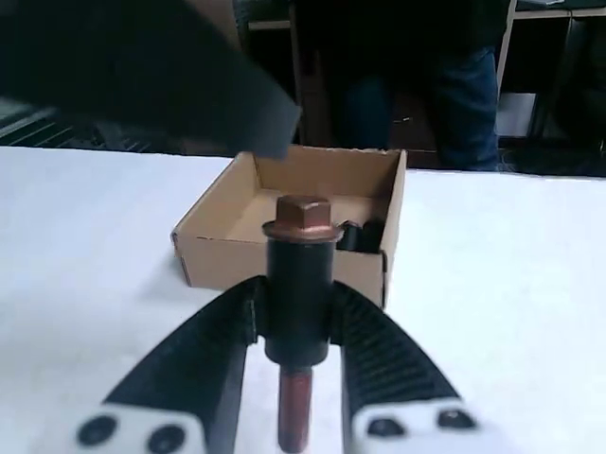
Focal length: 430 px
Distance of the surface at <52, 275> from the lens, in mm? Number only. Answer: 346
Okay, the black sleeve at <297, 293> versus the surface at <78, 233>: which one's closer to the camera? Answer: black sleeve at <297, 293>
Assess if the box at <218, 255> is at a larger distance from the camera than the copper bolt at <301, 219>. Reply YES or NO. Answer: YES
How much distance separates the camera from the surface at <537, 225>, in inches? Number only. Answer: 14.3
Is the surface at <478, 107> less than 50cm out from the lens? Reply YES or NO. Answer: NO
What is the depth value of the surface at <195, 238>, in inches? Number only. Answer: 11.4
